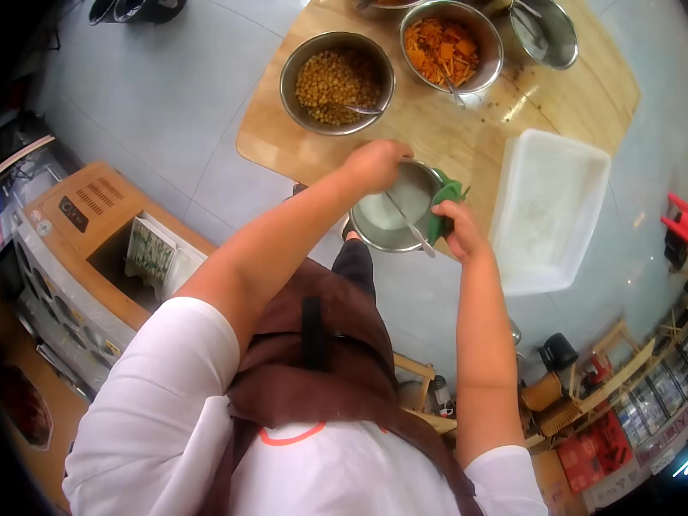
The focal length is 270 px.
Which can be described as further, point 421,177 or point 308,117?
point 421,177

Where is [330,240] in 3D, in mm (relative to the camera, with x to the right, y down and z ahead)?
(-47, -62, 942)

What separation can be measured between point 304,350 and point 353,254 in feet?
1.87

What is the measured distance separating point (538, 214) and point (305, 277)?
524 millimetres

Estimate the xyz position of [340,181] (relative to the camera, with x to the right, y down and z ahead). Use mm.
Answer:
(-5, -94, 318)

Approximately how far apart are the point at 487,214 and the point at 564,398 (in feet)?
7.21

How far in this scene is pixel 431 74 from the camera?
35.4 centimetres

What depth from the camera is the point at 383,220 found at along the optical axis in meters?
0.49

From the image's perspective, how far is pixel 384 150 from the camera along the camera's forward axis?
0.34 metres

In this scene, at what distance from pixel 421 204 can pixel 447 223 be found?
0.10 metres

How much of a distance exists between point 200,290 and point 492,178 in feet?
1.75

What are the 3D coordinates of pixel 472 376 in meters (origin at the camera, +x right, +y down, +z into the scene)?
(0.163, 0.155, 0.290)

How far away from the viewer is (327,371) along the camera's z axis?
0.30m

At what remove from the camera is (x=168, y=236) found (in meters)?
0.94

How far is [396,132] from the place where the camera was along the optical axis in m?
0.43

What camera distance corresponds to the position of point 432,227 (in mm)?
390

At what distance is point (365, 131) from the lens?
43.1 centimetres

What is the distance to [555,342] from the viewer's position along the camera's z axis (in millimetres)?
1711

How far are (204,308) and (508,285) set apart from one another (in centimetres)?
59.9
